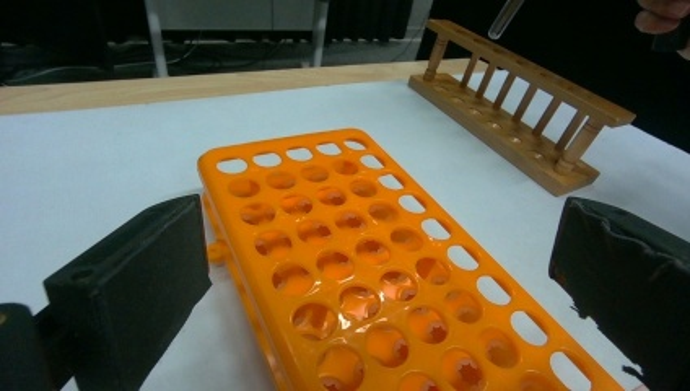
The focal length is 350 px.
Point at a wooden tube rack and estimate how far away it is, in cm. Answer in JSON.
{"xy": [547, 158], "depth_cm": 36.2}
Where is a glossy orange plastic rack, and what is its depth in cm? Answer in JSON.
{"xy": [386, 308], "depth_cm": 15.8}
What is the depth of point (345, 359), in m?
0.139
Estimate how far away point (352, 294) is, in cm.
16.4
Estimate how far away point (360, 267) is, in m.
0.172
